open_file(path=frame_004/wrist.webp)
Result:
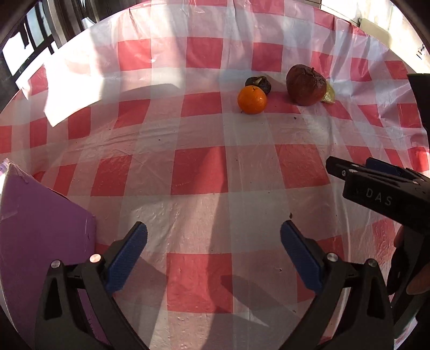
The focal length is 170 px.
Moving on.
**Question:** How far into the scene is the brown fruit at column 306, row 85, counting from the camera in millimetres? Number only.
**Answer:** 175

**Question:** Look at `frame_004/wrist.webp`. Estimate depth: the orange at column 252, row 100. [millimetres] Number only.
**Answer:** 183

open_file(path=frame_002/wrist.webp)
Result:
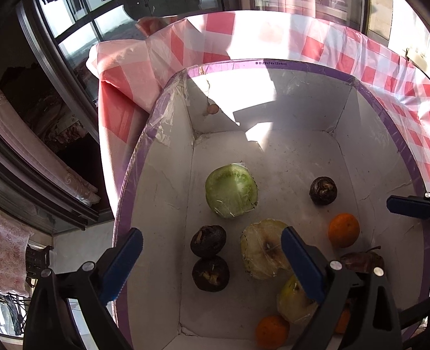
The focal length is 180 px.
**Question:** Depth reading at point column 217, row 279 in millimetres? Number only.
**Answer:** 155

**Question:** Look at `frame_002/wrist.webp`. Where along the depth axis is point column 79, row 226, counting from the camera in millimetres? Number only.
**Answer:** 934

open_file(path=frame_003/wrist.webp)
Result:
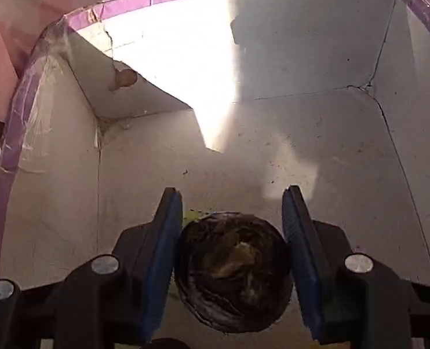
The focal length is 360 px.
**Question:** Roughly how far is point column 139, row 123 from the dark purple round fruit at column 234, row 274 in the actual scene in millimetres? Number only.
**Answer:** 220

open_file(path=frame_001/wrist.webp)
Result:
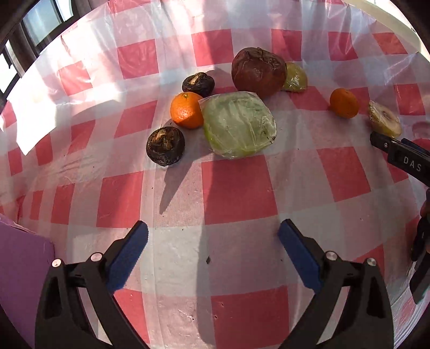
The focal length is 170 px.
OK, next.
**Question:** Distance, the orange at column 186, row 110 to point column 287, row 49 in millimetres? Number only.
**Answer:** 191

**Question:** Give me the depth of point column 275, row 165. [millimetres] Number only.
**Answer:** 139

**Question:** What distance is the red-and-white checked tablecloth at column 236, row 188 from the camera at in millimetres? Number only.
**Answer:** 134

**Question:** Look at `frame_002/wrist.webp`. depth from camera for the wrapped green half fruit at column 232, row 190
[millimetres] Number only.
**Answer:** 189

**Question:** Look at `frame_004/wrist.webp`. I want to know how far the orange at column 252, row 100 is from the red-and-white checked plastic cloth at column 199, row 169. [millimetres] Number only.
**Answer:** 107

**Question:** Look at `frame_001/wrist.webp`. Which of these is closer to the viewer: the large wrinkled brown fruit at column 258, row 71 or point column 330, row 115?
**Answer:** large wrinkled brown fruit at column 258, row 71

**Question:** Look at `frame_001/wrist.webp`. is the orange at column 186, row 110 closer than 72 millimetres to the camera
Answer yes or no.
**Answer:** No.

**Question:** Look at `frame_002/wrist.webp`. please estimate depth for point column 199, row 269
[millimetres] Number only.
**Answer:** 167

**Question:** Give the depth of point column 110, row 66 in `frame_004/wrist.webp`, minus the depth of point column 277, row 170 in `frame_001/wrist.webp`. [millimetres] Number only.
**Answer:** 51

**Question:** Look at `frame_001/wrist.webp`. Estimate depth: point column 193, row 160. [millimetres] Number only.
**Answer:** 150

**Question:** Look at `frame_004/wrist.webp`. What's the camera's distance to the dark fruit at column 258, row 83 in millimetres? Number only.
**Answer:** 208

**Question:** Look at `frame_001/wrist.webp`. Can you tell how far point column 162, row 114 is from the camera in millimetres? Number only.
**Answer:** 185

